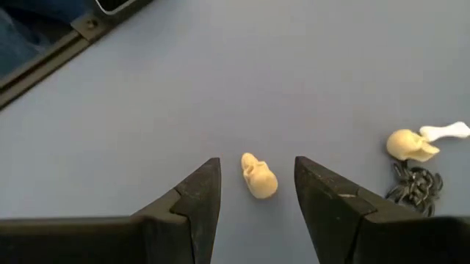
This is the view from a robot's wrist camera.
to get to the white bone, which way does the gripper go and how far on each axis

11.1 cm to the right, 0.7 cm up, 3.1 cm forward

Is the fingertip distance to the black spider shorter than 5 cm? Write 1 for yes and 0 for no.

0

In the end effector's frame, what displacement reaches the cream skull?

0.1 cm to the right, 0.7 cm down, 0.7 cm forward

